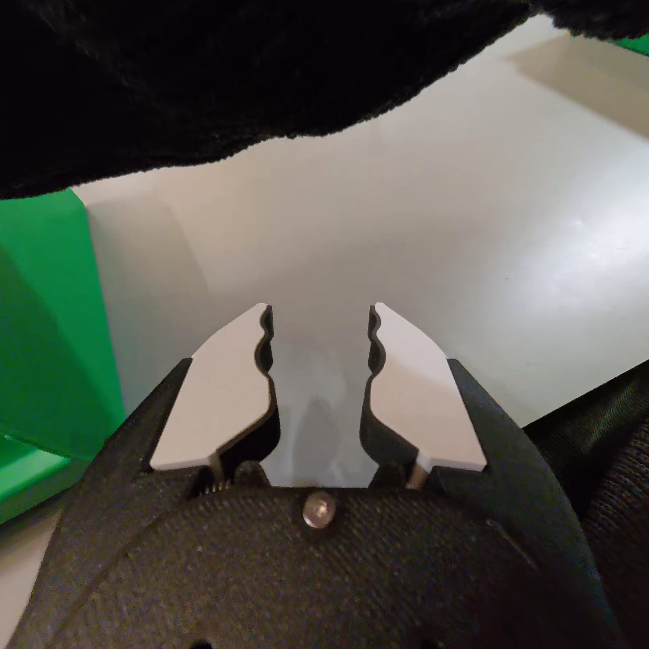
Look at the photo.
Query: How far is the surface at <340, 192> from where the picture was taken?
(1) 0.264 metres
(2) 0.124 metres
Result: 1
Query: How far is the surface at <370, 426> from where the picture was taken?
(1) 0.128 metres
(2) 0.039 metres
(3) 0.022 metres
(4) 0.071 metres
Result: 4
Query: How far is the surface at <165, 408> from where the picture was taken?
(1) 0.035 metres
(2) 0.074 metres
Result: 2
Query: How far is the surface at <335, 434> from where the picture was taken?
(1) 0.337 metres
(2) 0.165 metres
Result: 2
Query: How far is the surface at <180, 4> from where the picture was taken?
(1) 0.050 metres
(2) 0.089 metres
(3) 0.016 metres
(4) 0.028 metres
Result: 1
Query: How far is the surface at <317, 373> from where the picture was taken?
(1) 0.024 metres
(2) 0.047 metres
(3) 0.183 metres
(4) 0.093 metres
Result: 3
